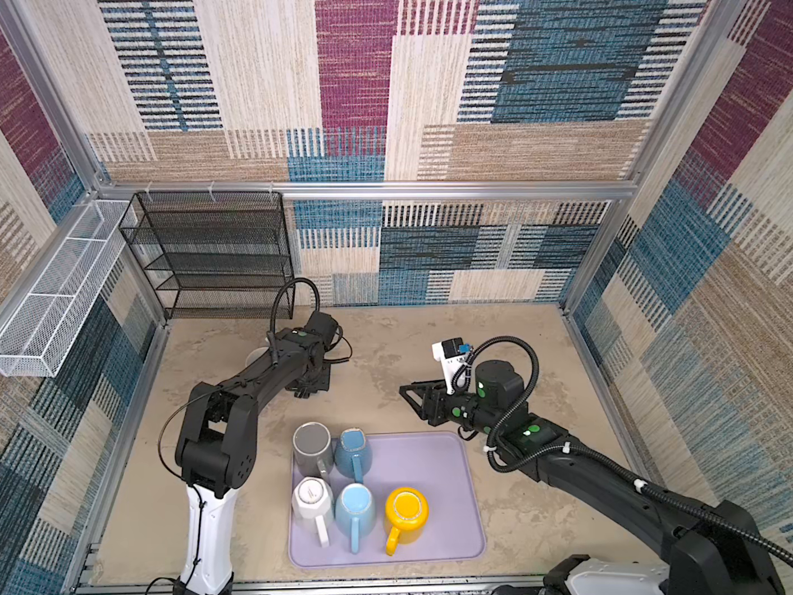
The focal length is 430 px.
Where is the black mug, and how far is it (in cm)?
(331, 339), 84.7 cm
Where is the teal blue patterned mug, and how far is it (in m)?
(352, 456), 0.848 m
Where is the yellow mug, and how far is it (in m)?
(408, 509), 0.771 m
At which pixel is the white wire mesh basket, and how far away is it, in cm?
(44, 327), 73.3 cm
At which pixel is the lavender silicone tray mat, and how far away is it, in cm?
(419, 502), 78.3 cm
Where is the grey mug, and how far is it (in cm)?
(311, 443), 84.6 cm
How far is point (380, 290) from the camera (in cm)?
123.6
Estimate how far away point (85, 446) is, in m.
0.911
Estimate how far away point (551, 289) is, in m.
1.235
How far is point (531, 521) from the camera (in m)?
0.857
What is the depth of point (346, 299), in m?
1.253
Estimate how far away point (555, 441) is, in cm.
58.9
